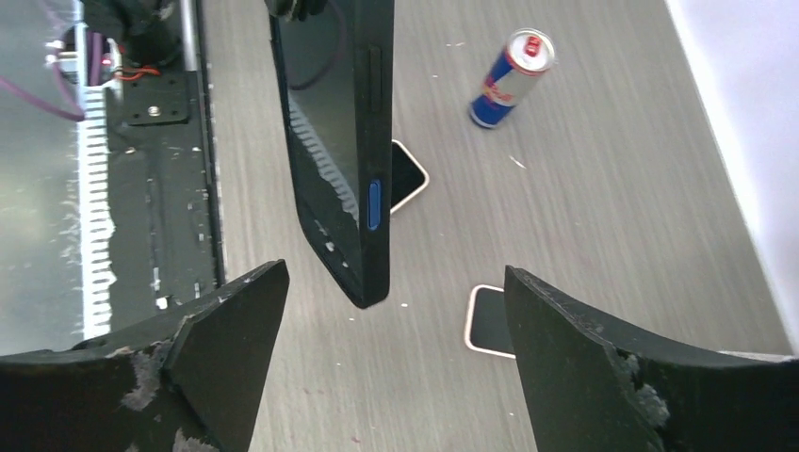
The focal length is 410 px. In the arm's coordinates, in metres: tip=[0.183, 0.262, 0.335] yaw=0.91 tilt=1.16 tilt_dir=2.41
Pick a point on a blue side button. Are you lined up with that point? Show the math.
Blue side button: pixel (373, 216)
Going straight down, the gripper lands at: (393, 273)
Error right in the image ~ -0.010 m
Error up in the image ~ 0.014 m
Image right, in the arm's axes = (cos(yaw), sin(yaw)) = (cos(0.91), sin(0.91)) = (0.614, 0.790)
Image up, in the arm's axes = (-sin(yaw), cos(yaw)) = (-0.790, 0.614)
Move = error right * image right + error up * image up = -0.010 * (0.614, 0.790) + 0.014 * (-0.790, 0.614) = (-0.017, 0.001) m
Goal = tip + move = (0.183, 0.262) + (-0.017, 0.001) = (0.166, 0.263) m
Length of the move = sqrt((-0.017)**2 + 0.001**2) = 0.017 m
Lined up (within 0.02 m)? 0.017 < 0.02, so yes
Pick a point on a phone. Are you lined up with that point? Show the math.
Phone: pixel (486, 334)
Going straight down, the gripper lands at: (393, 273)
Error right in the image ~ 0.156 m
Error up in the image ~ -0.015 m
Image right, in the arm's axes = (cos(yaw), sin(yaw)) = (cos(0.91), sin(0.91)) = (0.614, 0.790)
Image up, in the arm's axes = (-sin(yaw), cos(yaw)) = (-0.790, 0.614)
Move = error right * image right + error up * image up = 0.156 * (0.614, 0.790) + (-0.015) * (-0.790, 0.614) = (0.108, 0.114) m
Goal = tip + move = (0.183, 0.262) + (0.108, 0.114) = (0.291, 0.376) m
Length of the move = sqrt(0.108**2 + 0.114**2) = 0.157 m
Lined up (within 0.02 m)? 0.157 >= 0.02, so no
